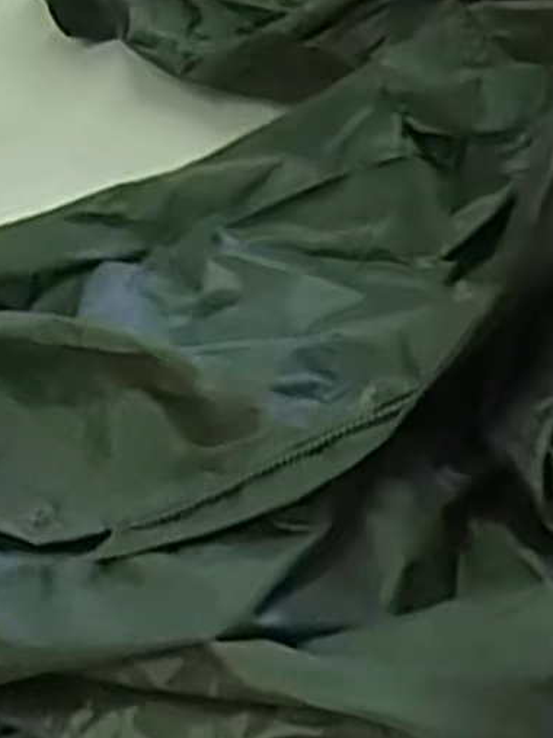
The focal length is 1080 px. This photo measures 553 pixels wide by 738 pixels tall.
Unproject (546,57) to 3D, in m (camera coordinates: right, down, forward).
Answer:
(0.152, -0.176, 0.586)

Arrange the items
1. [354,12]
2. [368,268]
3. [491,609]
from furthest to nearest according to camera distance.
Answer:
[354,12]
[368,268]
[491,609]

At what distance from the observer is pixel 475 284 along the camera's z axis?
1.625 feet

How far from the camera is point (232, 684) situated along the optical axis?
42.8 centimetres

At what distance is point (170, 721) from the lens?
0.44 metres

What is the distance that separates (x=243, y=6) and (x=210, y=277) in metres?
0.23

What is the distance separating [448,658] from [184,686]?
10.5cm

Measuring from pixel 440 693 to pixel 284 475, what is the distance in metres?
0.12

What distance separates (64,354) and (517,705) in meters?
0.28

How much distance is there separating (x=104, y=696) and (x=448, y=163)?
0.32m

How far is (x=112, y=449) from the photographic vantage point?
21.02 inches

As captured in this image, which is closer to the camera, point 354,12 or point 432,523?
point 432,523

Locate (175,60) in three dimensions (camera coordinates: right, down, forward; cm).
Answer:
(-6.7, -20.6, 71.5)

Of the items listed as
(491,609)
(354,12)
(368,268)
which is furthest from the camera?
(354,12)

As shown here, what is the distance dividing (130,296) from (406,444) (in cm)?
18.4

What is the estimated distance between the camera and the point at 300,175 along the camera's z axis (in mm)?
581

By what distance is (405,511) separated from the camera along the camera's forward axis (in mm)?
473

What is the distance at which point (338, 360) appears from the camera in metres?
0.52

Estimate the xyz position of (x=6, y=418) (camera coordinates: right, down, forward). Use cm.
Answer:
(-13.4, 2.4, 56.3)

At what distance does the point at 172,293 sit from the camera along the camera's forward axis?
585 millimetres

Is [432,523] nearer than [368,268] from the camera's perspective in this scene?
Yes

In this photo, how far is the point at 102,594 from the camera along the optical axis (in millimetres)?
458

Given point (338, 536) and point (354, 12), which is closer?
point (338, 536)
